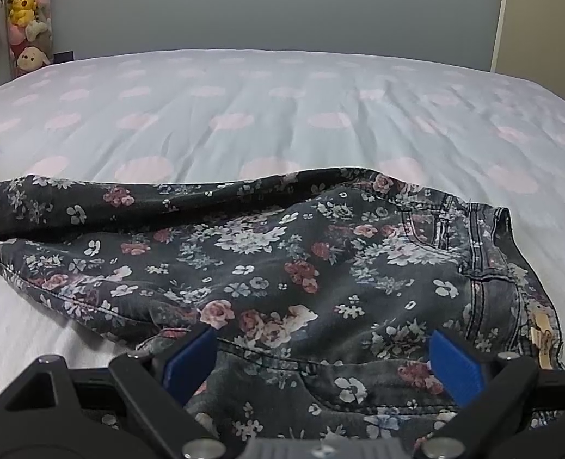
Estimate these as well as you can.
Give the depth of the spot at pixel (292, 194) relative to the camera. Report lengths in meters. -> 0.352
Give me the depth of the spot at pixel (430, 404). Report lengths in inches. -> 7.3
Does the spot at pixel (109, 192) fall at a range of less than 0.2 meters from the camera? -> No.
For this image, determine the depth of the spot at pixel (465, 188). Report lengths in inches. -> 15.2
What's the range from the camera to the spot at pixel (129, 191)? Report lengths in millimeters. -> 316
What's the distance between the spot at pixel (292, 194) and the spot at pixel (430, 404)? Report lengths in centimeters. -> 21.7
